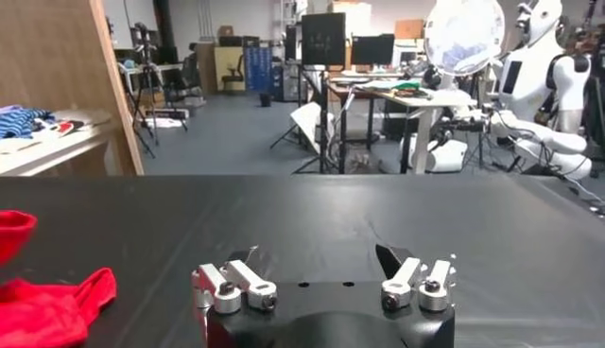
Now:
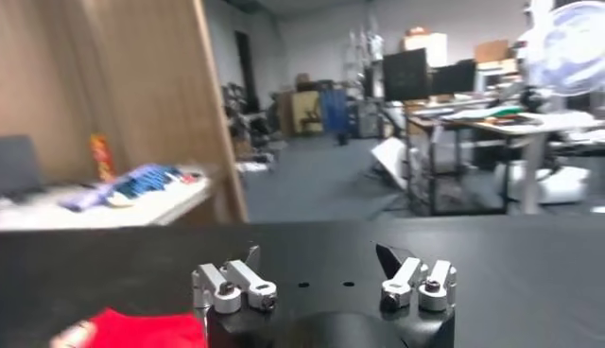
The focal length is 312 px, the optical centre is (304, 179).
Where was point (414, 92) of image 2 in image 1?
[329, 57]
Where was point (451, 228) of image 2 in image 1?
[326, 184]
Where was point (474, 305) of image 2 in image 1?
[321, 250]
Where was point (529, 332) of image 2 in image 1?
[359, 270]
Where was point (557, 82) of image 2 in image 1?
[447, 62]
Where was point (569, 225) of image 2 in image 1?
[421, 183]
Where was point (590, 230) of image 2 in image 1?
[435, 187]
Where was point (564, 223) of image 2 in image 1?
[419, 181]
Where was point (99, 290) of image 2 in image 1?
out of view
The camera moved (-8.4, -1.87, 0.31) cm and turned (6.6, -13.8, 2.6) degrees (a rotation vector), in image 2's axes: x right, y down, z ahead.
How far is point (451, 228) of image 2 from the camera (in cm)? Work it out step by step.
Match in image 1: (326, 184)
Lens distortion: small
Corrected for the turn = (326, 184) rotated by (-6.6, 13.8, -2.6) degrees = (406, 219)
Shift in x = 406 − 451 = -45 px
Pixels from centre = 406 − 304 = 102 px
Depth = (focal length × move right − pixels from centre × move ahead) / shift = (312 × (-8.4) − 102 × 0.31) / (-45) = (-2620.8 − 31.62) / (-45) = -2652.42 / (-45) = 58.9 cm
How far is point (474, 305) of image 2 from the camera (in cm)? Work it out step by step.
Match in image 1: (321, 250)
Lens distortion: small
Corrected for the turn = (321, 250) rotated by (-6.6, 13.8, -2.6) degrees = (405, 291)
Shift in x = 405 − 474 = -69 px
Pixels from centre = 405 − 304 = 101 px
Depth = (focal length × move right − pixels from centre × move ahead) / shift = (312 × (-8.4) − 101 × 0.31) / (-69) = (-2620.8 − 31.31) / (-69) = -2652.11 / (-69) = 38.4 cm
